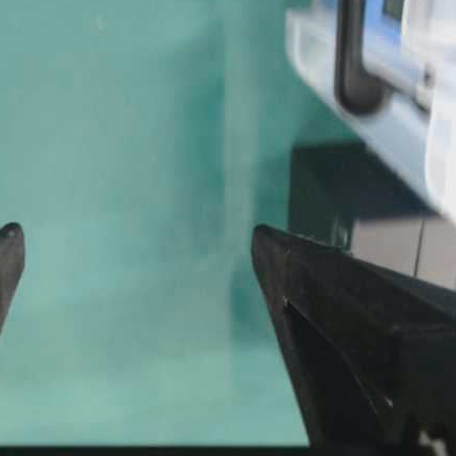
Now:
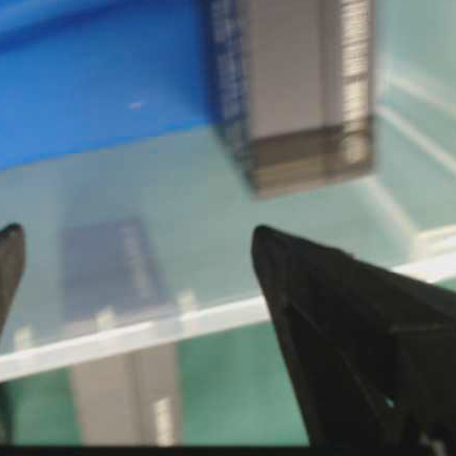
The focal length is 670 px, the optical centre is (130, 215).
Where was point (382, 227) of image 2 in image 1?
out of view
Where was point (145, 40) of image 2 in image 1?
out of view
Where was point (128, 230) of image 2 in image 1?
out of view
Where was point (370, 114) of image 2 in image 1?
out of view
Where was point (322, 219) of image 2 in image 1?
out of view
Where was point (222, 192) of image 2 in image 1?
out of view
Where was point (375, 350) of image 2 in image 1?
on the gripper
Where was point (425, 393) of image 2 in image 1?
on the gripper
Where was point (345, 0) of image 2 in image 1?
out of view
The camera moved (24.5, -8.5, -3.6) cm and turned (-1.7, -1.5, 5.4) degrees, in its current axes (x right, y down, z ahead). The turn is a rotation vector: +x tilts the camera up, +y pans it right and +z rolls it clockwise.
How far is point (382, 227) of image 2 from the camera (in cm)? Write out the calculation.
Match in image 1: out of view, so can't triangulate
Depth by eye ≈ 26.2 cm
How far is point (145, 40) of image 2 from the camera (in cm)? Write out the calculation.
Match in image 1: out of view, so can't triangulate
Depth by eye ≈ 32.4 cm
